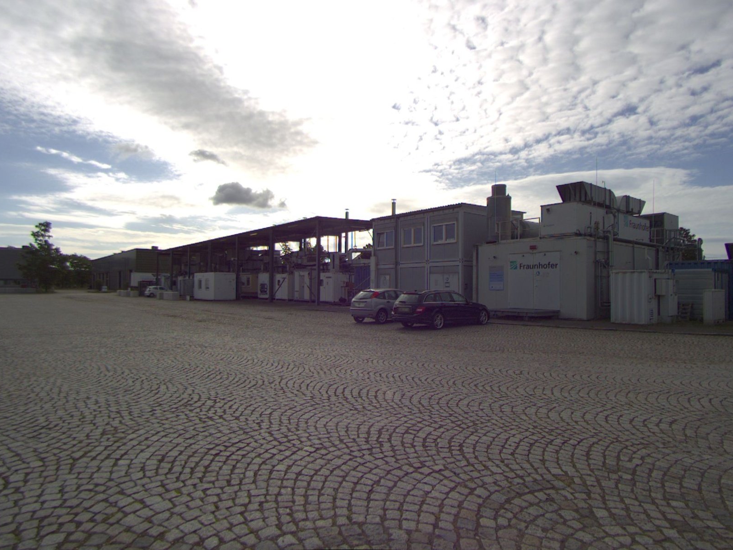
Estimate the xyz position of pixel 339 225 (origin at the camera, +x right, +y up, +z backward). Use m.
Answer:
(-2.40, 4.23, -39.93)

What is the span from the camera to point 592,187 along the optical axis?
2183 centimetres

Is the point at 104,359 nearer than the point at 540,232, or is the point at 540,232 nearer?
the point at 104,359

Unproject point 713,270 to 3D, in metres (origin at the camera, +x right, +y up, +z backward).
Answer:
(14.66, 0.19, -19.64)

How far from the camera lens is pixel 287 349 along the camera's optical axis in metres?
9.46

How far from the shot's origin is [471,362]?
8452 mm

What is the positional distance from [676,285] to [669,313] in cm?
123

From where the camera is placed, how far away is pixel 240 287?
170 ft

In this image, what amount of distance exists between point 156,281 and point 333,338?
67.4 meters

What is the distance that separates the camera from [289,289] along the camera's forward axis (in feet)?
145

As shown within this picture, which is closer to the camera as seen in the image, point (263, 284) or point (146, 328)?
point (146, 328)

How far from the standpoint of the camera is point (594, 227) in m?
20.2

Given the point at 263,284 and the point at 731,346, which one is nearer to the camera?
the point at 731,346

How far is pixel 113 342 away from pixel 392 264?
19.9m

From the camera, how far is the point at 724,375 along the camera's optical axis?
25.4ft

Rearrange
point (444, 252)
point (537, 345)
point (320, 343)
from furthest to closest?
point (444, 252)
point (537, 345)
point (320, 343)

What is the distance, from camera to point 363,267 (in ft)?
114

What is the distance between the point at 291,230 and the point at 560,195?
33507 millimetres

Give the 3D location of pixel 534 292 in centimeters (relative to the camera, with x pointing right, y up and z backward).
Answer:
(781, -79, -2129)

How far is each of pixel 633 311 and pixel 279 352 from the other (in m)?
15.2

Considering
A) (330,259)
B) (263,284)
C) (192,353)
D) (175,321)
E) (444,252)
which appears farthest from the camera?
(263,284)

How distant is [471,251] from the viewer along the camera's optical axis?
78.6 feet

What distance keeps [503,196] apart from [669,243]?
1007 cm
